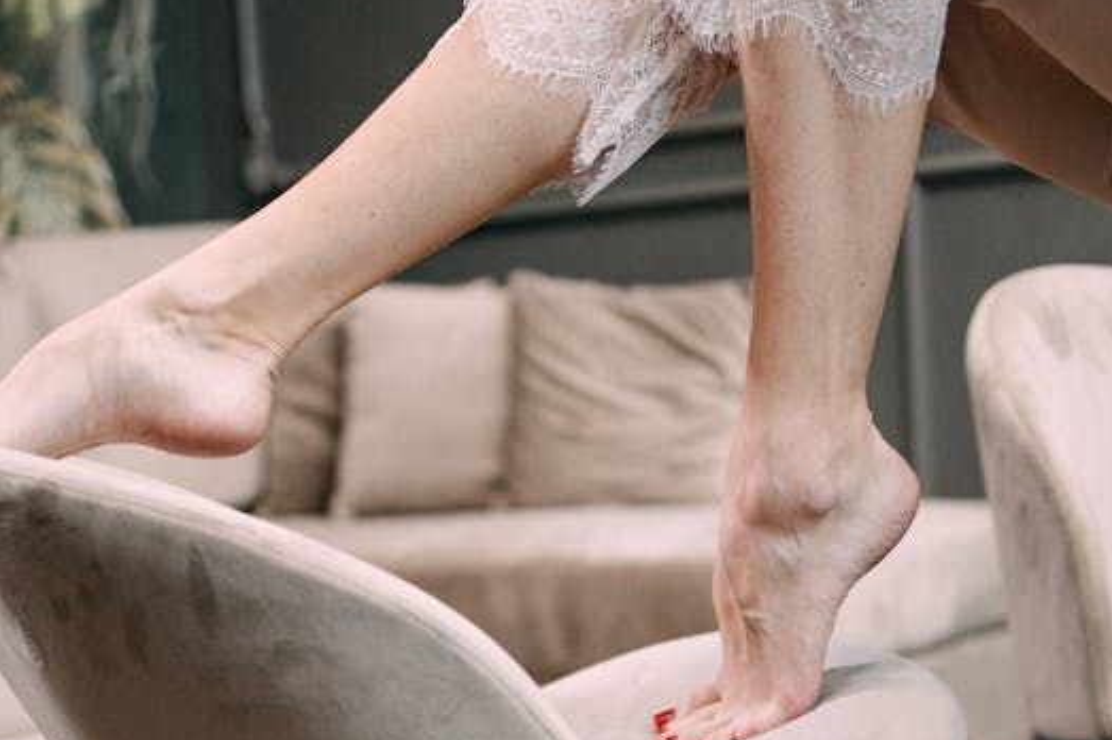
Compare the surface at column 849, row 101 with the surface at column 313, row 35: which one is closer to the camera?
Answer:
The surface at column 849, row 101.
Find the depth of the sofa throw pillow seen at column 624, row 392.
Answer:
3.85 meters.
If I drew a straight line from the surface at column 313, row 35 to the sofa throw pillow seen at column 624, row 392, how long would it be?
Answer:
1.02 meters.
From where this photo was taken, how far away is the surface at column 385, row 392?
Answer:
3.97 meters.
depth from camera for the surface at column 664, row 249
Answer:
4.28 meters.
How much is the distance from the surface at column 849, row 101 to the surface at column 664, row 249?
Answer:
2.56 meters.
